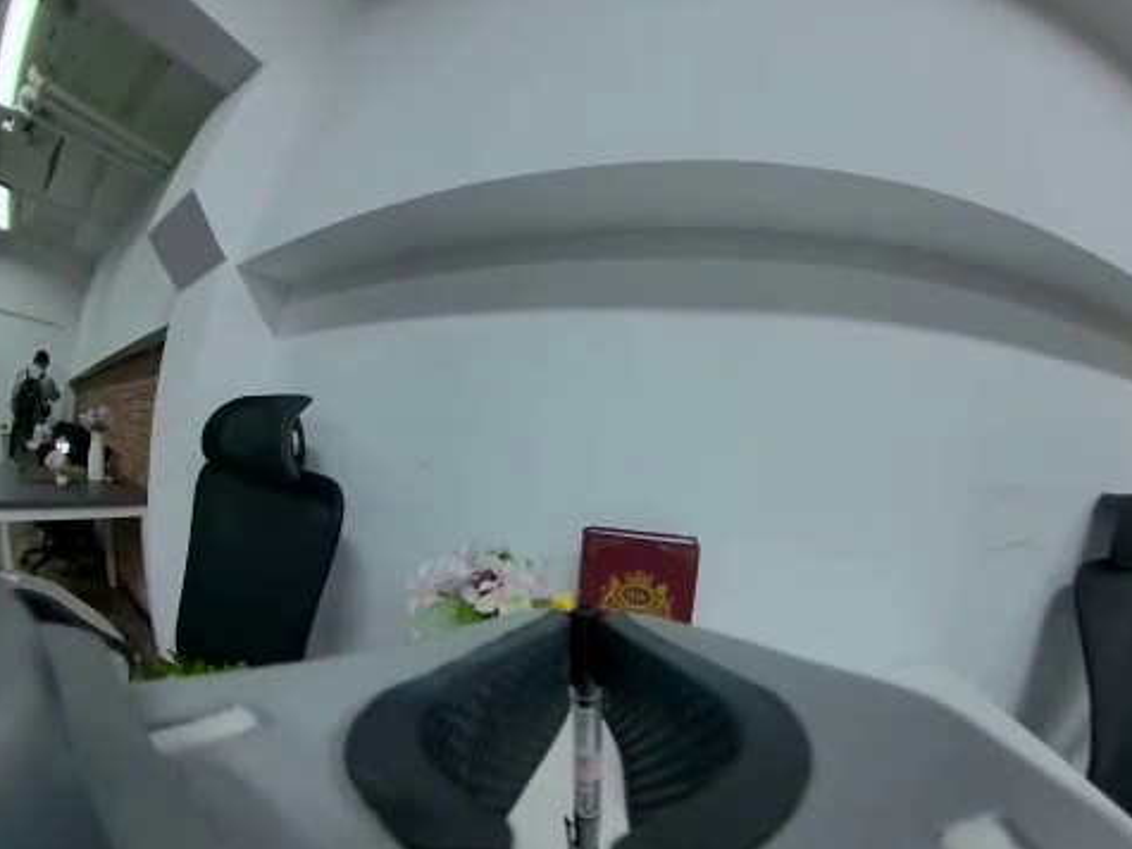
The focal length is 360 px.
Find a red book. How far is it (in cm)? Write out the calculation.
Location: (630, 571)
Edges: (583, 567), (694, 580)
Size in the image = √((694 − 583)² + (580 − 567)²) = 112 px
Actual size ≈ 14.8 cm
Depth = focal length × actual size ÷ size in the image = 360 × 14.8 ÷ 112 = 47.6 cm
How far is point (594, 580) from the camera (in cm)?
46.7
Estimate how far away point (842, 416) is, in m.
0.493
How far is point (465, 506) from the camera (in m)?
0.607
